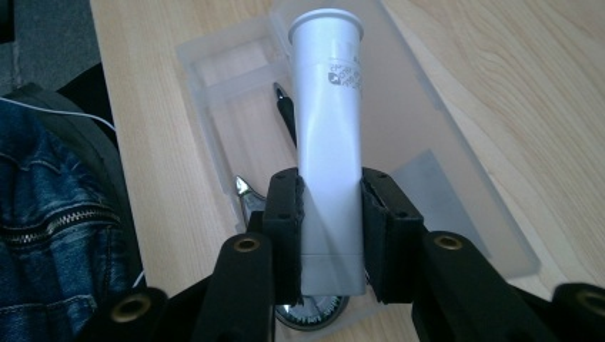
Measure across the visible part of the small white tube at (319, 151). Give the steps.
True size ≈ 2.0 cm
Edges: (298, 152), (360, 151)
Size in the image = √((360 − 298)² + (152 − 151)²) = 62 px
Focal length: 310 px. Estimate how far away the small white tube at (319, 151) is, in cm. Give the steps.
Distance from the camera = focal length × true size ÷ size in the image = 310 × 2.0 ÷ 62 = 10.0 cm
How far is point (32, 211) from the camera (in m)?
0.215
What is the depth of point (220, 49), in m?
0.240
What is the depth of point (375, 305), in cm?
18.4
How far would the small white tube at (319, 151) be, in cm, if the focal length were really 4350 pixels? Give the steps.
Distance from the camera = focal length × true size ÷ size in the image = 4350 × 2.0 ÷ 62 = 140.3 cm
